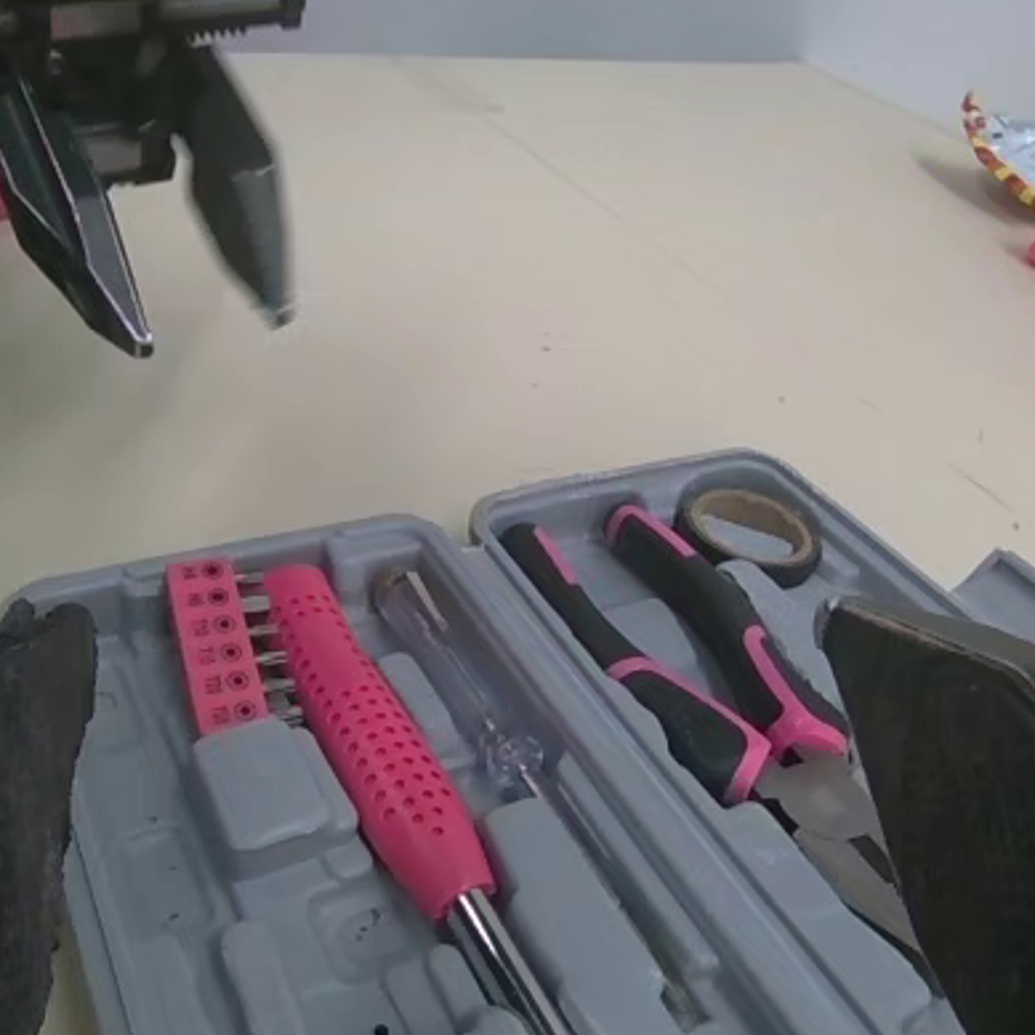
Not the length, the width: how wide is the pink grip at (419, 826)? 0.020m
Find the distance between the pink grip at (419, 826) and the camera. 0.213m
